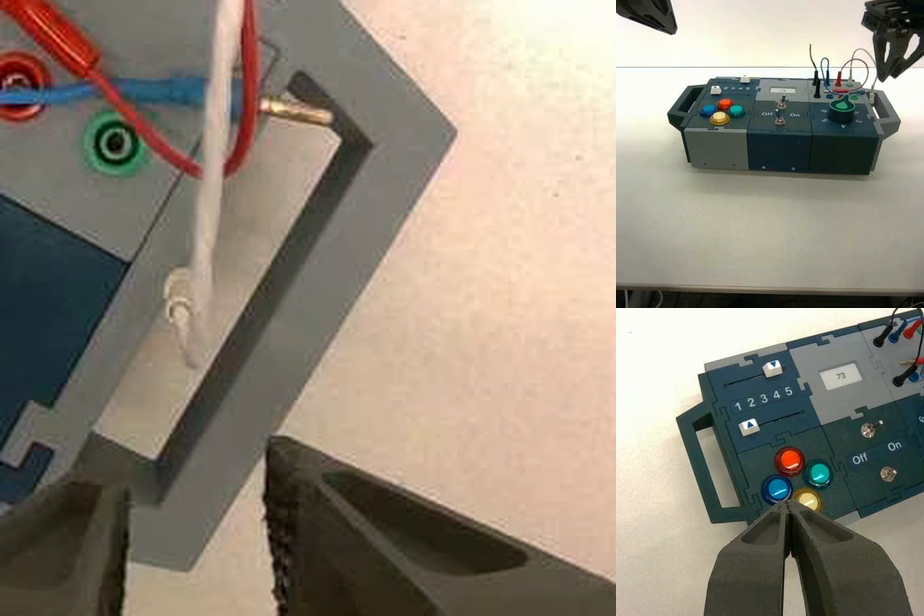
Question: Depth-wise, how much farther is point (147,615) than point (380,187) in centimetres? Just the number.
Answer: 10.6

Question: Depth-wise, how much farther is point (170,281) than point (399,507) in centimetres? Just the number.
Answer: 9.6

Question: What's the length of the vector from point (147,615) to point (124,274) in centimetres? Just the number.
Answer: 16.0

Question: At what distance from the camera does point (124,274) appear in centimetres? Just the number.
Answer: 19.0

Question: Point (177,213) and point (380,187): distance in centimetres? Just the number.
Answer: 4.3

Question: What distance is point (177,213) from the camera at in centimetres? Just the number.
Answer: 18.9

